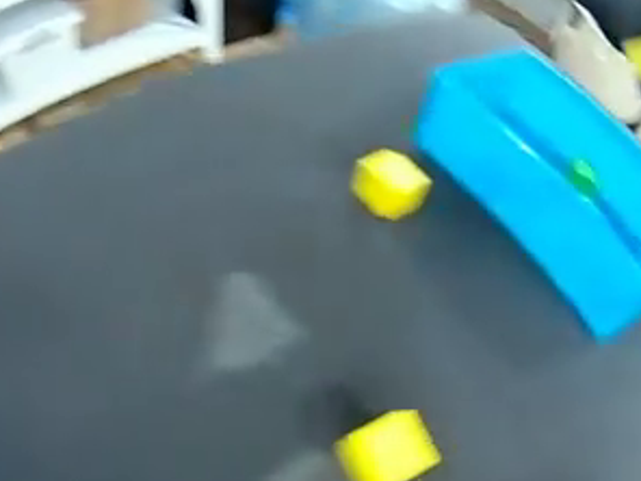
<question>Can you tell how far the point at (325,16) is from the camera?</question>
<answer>1661 mm</answer>
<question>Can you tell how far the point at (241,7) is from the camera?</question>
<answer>1636 mm</answer>
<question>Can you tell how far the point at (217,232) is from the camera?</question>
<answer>290 mm</answer>
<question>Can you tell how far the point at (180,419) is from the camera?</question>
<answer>215 mm</answer>
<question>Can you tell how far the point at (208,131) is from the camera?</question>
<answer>349 mm</answer>
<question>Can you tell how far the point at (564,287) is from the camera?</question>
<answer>307 mm</answer>
